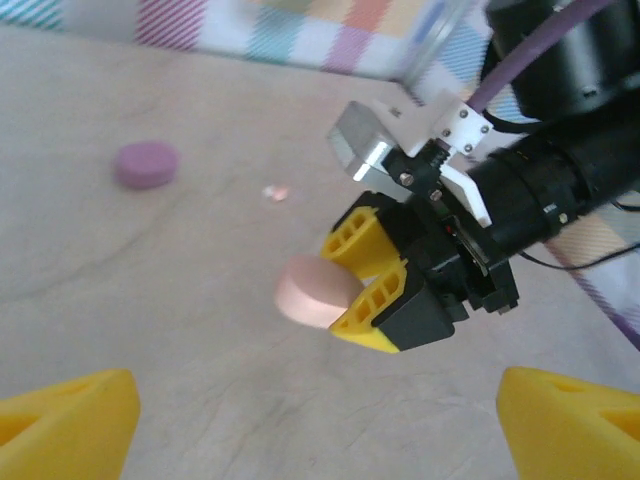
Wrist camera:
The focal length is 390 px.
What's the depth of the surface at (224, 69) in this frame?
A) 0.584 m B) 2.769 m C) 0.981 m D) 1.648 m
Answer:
A
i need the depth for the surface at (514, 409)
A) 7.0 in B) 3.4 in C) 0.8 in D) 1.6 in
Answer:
B
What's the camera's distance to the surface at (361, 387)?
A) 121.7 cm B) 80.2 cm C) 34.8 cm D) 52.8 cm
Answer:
C
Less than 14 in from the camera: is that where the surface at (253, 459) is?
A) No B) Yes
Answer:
B
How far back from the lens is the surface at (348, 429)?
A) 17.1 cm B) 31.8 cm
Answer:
B
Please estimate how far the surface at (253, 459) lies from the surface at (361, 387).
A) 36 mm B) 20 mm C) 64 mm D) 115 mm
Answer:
D
